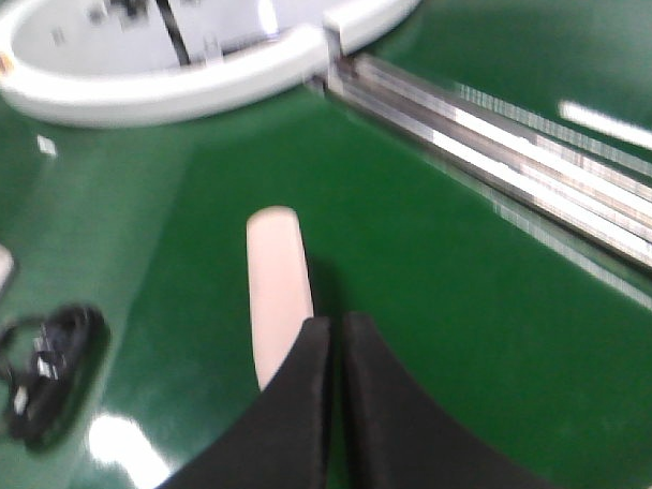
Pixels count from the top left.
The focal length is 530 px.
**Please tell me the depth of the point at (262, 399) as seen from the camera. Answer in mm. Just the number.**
82

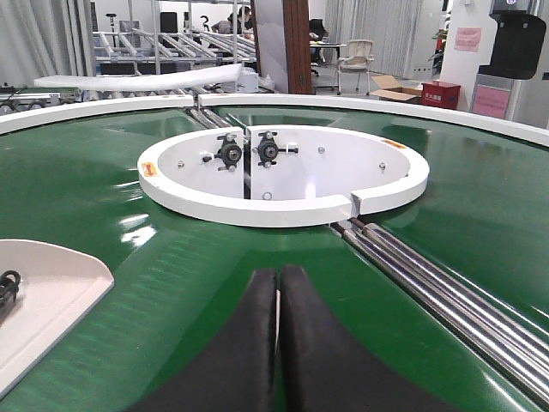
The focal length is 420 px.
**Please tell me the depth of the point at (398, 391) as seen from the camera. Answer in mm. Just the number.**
65

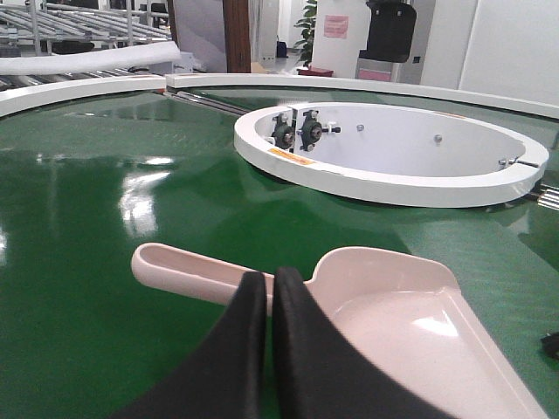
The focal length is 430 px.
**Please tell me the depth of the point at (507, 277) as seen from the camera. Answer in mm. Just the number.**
461

